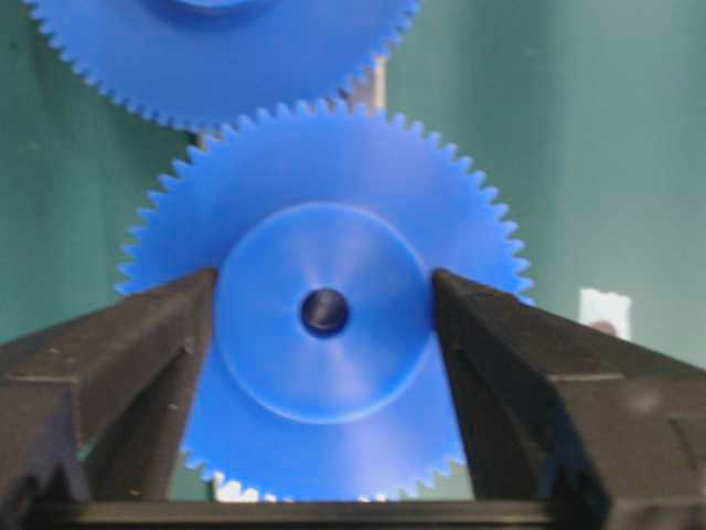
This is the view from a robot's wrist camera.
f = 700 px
Tell me the distance between the camera and the spot at 97,475.
A. 4.5 inches
B. 8.2 inches
Answer:
A
How far back from the lens is the spot at 371,99?
A. 14.8 inches
B. 3.0 inches
C. 5.2 inches
D. 8.7 inches
Answer:
D
How far does the camera sit from the spot at 532,28?
A. 5.2 inches
B. 3.1 inches
C. 8.6 inches
D. 14.4 inches
Answer:
C
whats closer to the camera the spot at 505,81 or the spot at 546,363
A. the spot at 505,81
B. the spot at 546,363
Answer:
B
What's the distance to the spot at 459,82 from the camera position?
A. 1.0 inches
B. 2.1 inches
C. 4.3 inches
D. 8.9 inches
Answer:
D
